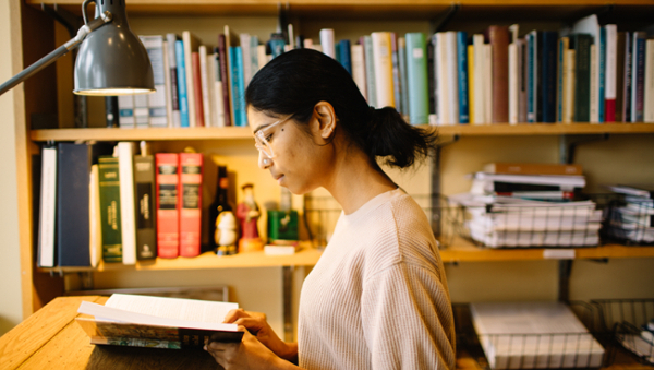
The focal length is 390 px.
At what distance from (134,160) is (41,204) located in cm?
32

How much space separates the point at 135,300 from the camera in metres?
0.89

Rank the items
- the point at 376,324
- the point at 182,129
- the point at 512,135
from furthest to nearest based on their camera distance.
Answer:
the point at 512,135, the point at 182,129, the point at 376,324

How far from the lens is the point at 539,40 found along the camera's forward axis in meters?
1.27

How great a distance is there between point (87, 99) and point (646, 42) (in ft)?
6.48

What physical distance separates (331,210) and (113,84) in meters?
0.93

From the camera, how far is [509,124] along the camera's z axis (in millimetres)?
1253

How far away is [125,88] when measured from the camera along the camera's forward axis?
2.62ft

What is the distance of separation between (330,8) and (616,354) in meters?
1.65

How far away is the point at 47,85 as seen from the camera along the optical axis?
135 cm

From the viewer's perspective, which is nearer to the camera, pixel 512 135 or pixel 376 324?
pixel 376 324

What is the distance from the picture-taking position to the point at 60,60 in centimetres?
143

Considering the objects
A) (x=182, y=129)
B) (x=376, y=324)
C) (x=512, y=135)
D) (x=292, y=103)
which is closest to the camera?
(x=376, y=324)

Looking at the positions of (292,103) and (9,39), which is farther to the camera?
(9,39)

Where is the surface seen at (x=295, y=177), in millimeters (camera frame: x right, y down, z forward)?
(-63, -15, 783)

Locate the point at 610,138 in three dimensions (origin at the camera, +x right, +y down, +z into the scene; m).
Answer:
(1.14, -0.19, 1.56)

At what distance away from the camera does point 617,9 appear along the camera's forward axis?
4.42 ft

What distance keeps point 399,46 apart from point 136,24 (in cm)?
97

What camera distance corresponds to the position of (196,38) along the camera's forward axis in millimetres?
1328

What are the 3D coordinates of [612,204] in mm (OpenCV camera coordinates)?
(1058, 73, 1438)

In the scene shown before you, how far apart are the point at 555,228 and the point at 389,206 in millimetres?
899

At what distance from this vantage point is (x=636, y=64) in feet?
4.22

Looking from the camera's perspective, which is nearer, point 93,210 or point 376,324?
point 376,324
